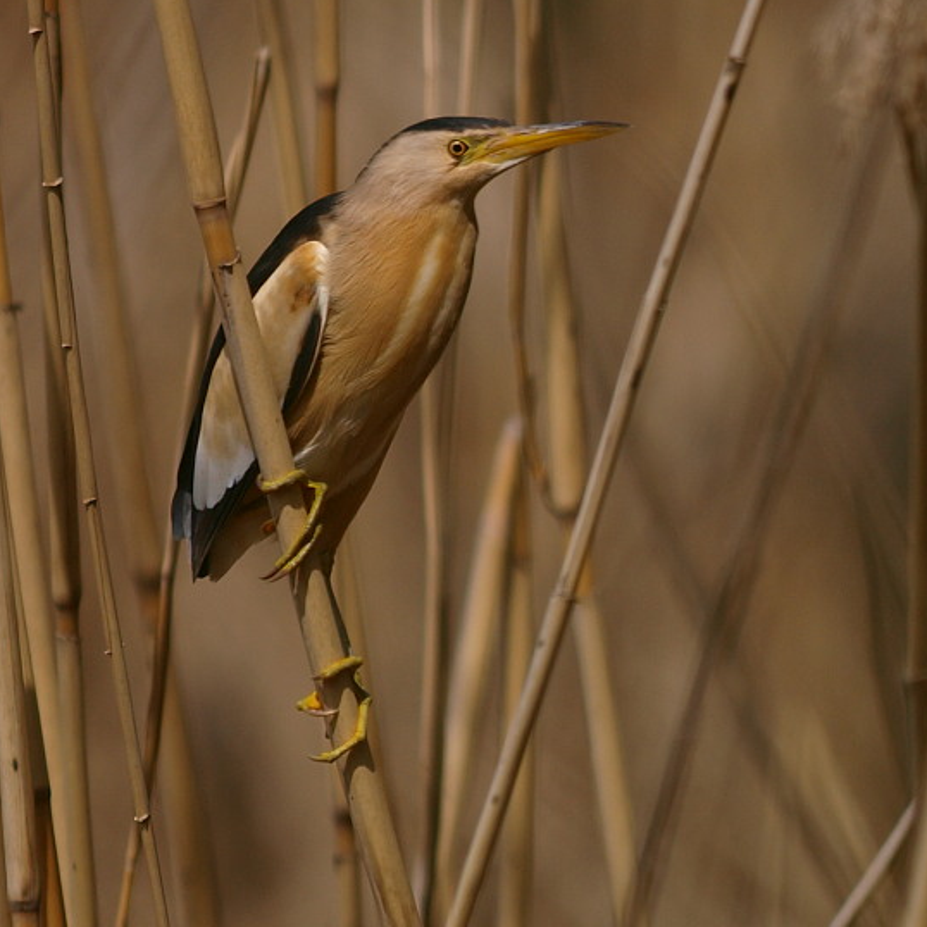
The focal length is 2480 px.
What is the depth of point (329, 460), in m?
1.073
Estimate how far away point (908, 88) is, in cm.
80.6
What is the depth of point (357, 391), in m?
1.073
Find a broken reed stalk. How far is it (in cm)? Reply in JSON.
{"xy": [433, 512], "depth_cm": 103.7}
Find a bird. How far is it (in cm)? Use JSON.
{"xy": [348, 338], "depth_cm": 108.3}
